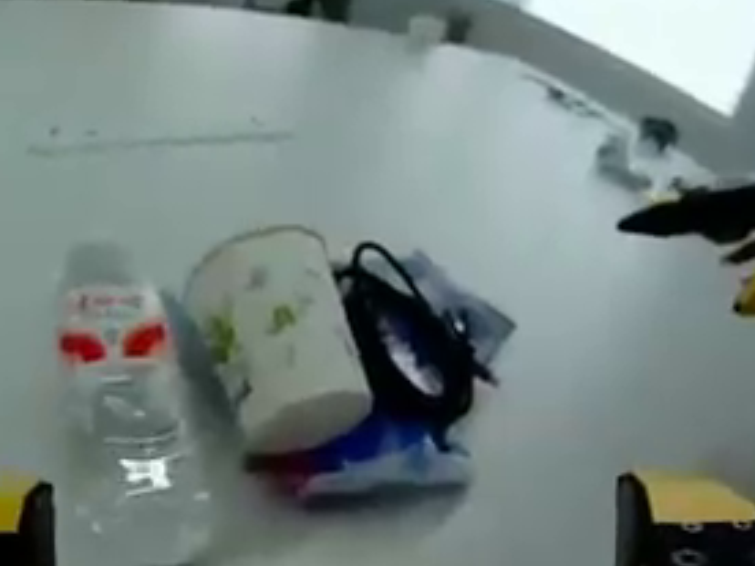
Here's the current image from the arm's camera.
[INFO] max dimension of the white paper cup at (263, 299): 0.091 meters
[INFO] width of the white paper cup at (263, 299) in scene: 0.055 meters
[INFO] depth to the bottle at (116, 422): 0.194 meters
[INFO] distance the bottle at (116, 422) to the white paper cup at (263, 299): 0.076 meters
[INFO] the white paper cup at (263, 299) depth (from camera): 0.231 meters
